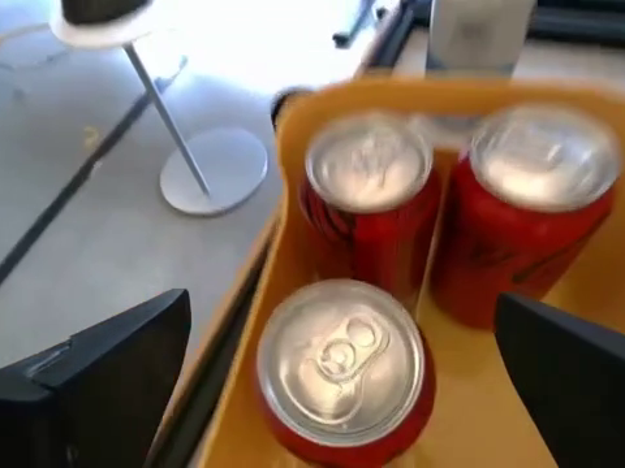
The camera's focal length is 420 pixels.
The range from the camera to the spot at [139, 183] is 155 cm.
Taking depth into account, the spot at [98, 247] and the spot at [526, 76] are 139 cm apart.
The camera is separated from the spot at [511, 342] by 10 cm.
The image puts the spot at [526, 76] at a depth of 38 cm.
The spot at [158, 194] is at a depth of 151 cm.
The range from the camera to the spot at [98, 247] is 141 cm.
